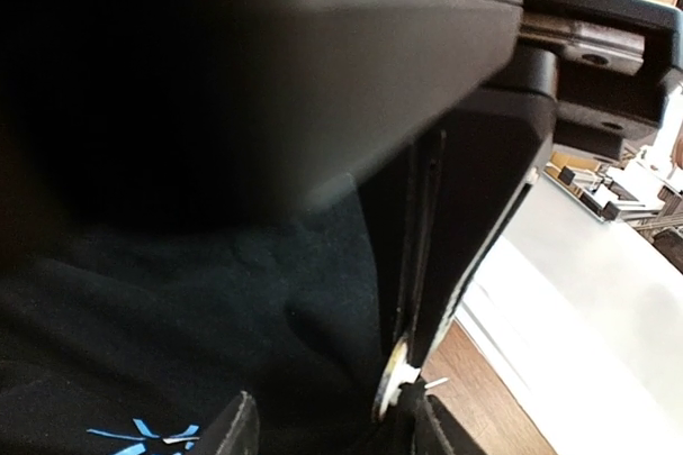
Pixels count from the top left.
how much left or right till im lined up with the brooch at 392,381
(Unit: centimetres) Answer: right by 1.5
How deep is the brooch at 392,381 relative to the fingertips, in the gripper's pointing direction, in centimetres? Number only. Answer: 0.7
